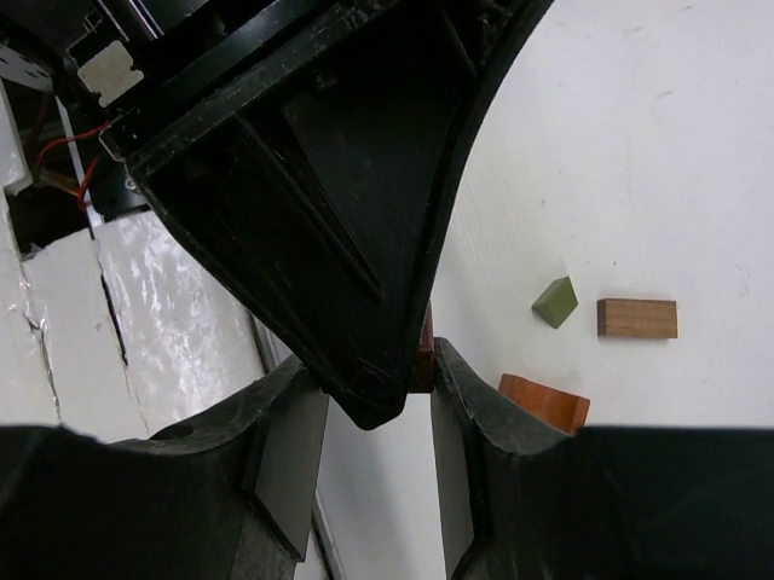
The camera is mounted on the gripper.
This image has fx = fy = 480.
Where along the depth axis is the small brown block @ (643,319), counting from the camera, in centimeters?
37.0

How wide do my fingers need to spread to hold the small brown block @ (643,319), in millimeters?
29

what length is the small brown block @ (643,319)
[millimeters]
63

